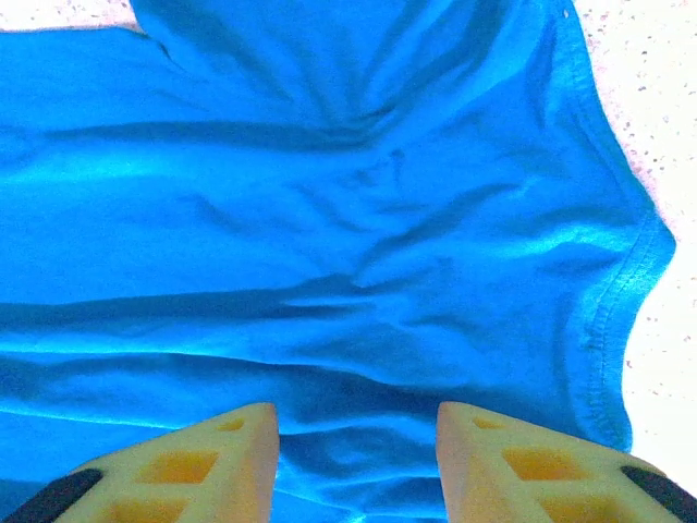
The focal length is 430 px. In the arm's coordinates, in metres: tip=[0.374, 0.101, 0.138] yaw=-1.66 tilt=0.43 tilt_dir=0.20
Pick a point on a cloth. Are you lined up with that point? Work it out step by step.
Cloth: pixel (356, 420)
Where the gripper would land: (386, 322)
Gap right in the picture ≈ -0.015 m
Gap up in the picture ≈ -0.048 m
Picture right, in the arm's axes = (cos(yaw), sin(yaw)) = (cos(-1.66), sin(-1.66)) = (-0.089, -0.996)
Picture up, in the arm's axes = (-sin(yaw), cos(yaw)) = (0.996, -0.089)
Move = gap right × picture right + gap up × picture up = -0.015 × (-0.089, -0.996) + (-0.048) × (0.996, -0.089) = (-0.046, 0.019) m
New position = tip + move = (0.374, 0.101) + (-0.046, 0.019) = (0.328, 0.120) m
Distance to move = √((-0.046)² + 0.019²) = 0.050 m
Lined up (within 0.02 m)? 0.050 ≥ 0.02, so no
